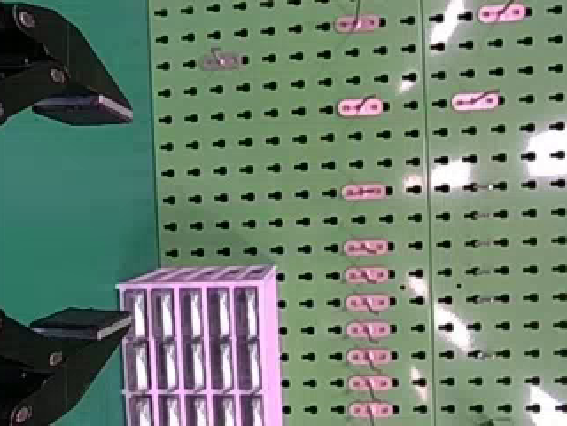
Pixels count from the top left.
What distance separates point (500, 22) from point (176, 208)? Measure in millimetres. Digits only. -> 662
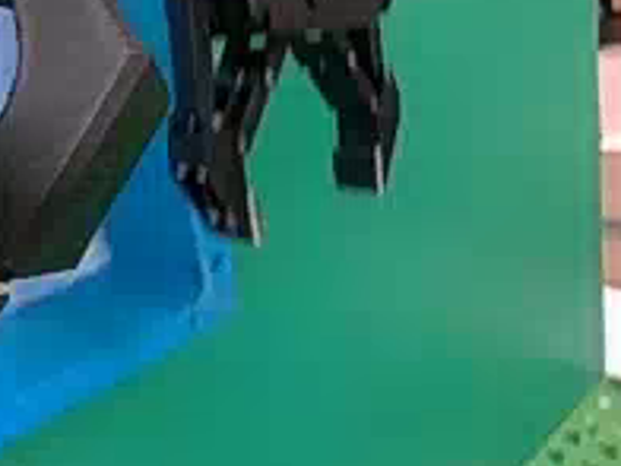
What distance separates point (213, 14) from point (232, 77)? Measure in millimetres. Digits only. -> 26
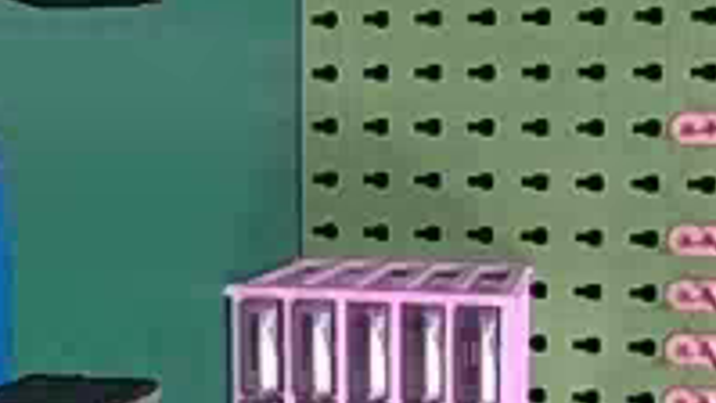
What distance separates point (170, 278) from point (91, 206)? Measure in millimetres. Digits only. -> 105
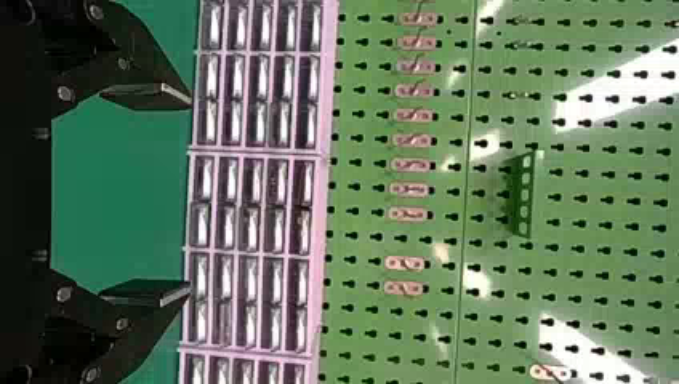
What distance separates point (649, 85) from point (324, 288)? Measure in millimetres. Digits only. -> 753
